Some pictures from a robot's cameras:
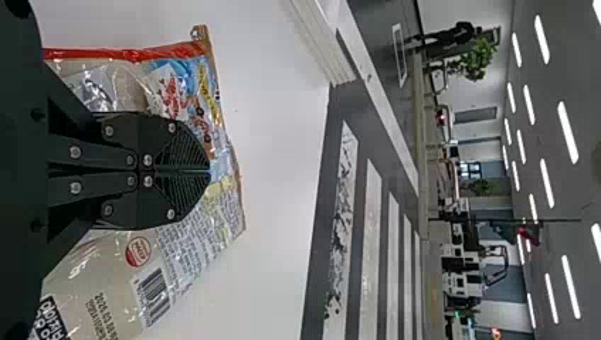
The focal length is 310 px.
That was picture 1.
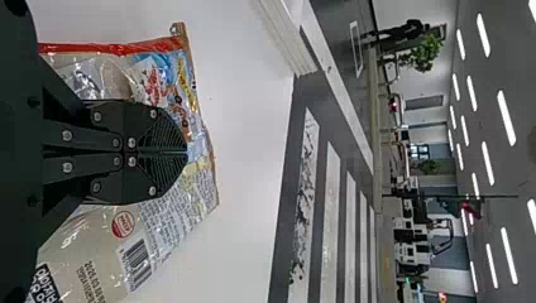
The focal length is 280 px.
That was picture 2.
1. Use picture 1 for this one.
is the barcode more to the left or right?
left
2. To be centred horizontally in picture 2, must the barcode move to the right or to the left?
right
